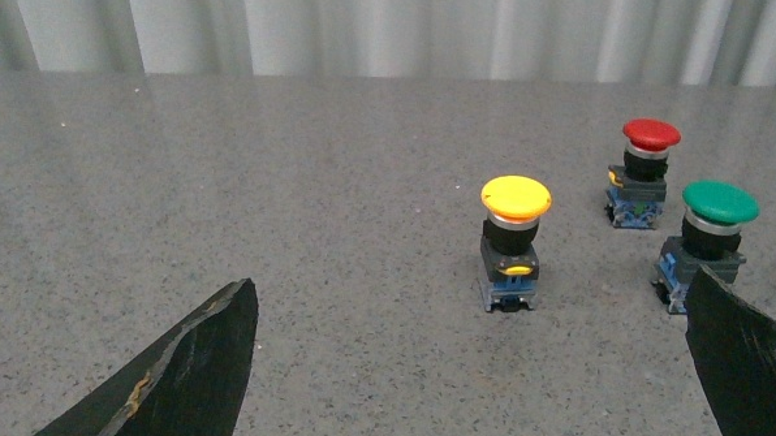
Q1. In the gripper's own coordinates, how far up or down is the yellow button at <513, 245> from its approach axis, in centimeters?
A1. Move the gripper 10.6 centimeters down.

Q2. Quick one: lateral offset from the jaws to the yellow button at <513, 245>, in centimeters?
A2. 4.6 centimeters right, roughly.

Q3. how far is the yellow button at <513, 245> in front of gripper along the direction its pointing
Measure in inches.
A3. About 6.1 inches, forward only.

